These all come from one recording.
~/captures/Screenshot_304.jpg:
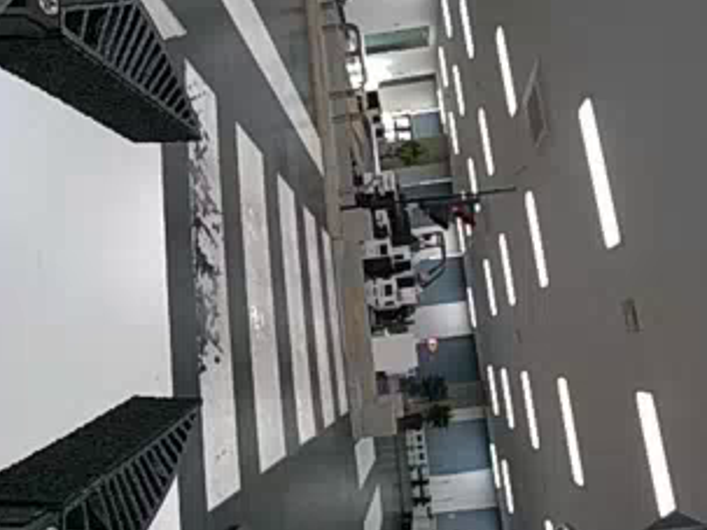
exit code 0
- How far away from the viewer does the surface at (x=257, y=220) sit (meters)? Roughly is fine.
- ~3.6 metres.
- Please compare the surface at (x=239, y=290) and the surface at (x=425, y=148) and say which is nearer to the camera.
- The surface at (x=239, y=290).
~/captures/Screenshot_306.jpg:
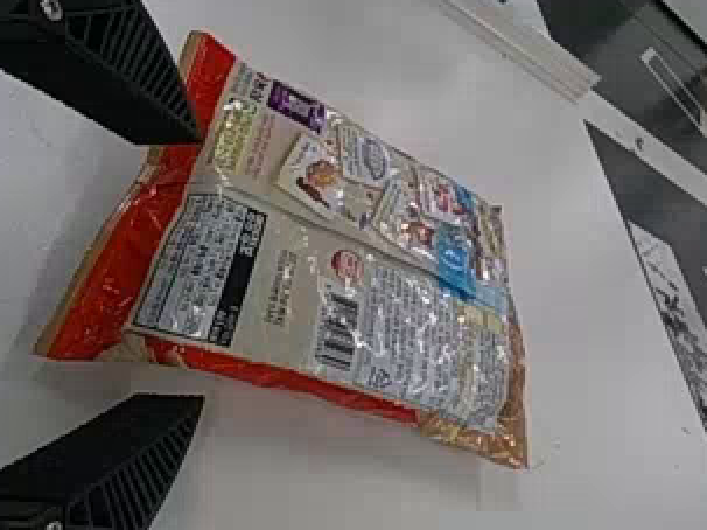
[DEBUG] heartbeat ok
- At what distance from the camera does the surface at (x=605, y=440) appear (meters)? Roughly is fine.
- ~0.3 metres.
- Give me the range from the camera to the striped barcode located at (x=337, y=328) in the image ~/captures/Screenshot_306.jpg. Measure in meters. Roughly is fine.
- ~0.2 metres.
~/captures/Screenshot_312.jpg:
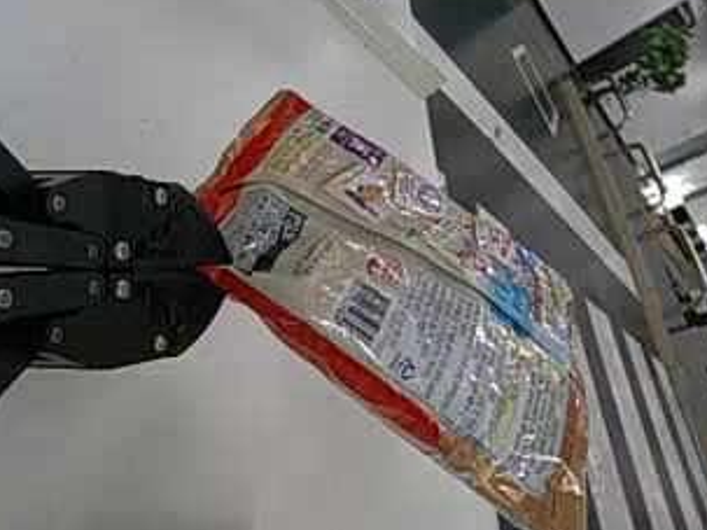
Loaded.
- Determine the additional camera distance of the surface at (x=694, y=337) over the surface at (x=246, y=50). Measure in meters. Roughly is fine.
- ~5.2 metres.
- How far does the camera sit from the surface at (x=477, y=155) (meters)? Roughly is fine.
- ~3.3 metres.
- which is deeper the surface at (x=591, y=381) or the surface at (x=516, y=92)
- The surface at (x=516, y=92).
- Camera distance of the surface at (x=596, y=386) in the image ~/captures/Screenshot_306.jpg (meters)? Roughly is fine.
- ~0.4 metres.
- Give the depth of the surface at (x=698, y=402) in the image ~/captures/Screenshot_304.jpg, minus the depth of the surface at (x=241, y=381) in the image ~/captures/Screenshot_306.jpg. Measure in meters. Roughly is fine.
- 2.8 metres.
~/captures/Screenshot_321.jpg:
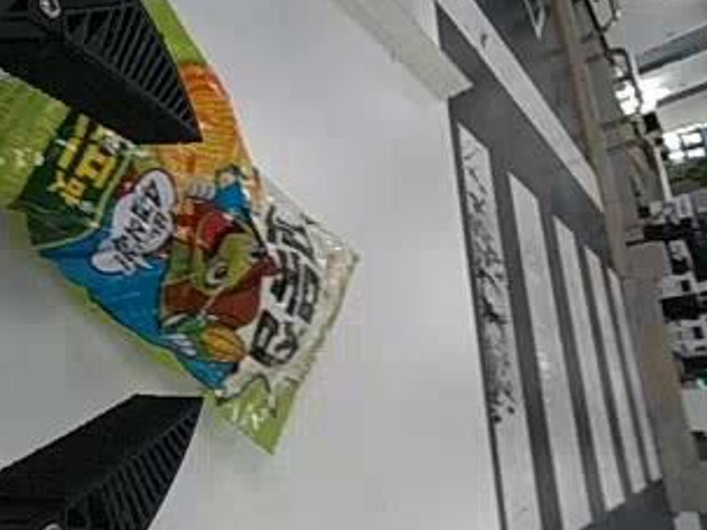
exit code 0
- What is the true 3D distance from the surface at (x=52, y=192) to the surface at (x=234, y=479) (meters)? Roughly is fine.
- ~0.2 metres.
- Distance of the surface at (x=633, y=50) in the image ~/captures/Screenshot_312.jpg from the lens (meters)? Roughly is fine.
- ~9.4 metres.
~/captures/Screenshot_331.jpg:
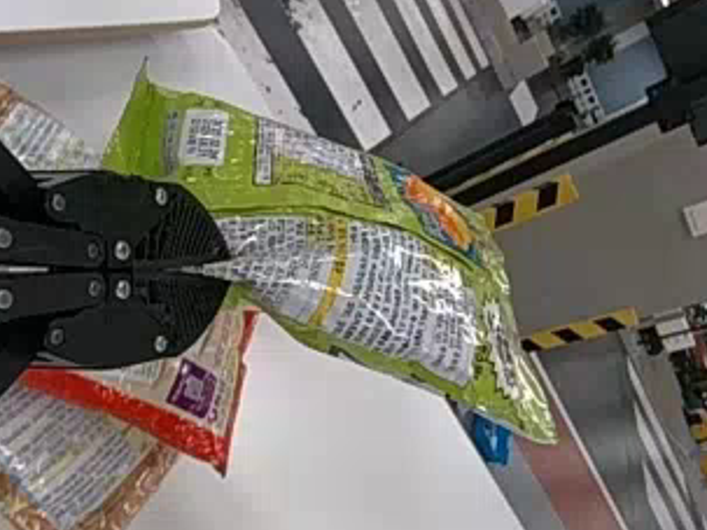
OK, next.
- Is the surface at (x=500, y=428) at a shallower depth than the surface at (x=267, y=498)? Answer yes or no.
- No.
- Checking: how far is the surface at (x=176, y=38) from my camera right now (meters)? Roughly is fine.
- ~0.5 metres.
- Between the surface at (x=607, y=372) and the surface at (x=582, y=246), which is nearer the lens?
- The surface at (x=582, y=246).
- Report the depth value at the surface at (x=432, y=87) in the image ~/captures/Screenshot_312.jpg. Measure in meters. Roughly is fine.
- ~0.8 metres.
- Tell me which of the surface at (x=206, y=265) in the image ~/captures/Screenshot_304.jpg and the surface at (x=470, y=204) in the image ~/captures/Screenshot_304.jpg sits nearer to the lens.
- The surface at (x=206, y=265) in the image ~/captures/Screenshot_304.jpg.
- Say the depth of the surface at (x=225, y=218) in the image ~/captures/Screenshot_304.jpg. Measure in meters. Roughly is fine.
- ~3.0 metres.
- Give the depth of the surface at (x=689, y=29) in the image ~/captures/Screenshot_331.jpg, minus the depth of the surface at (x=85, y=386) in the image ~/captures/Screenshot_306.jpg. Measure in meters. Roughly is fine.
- 0.9 metres.
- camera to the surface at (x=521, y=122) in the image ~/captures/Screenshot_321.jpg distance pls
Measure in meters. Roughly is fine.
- ~4.0 metres.
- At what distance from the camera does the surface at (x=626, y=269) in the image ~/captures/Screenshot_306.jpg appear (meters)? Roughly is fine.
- ~0.5 metres.
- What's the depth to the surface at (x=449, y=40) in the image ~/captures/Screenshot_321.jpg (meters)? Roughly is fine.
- ~3.1 metres.
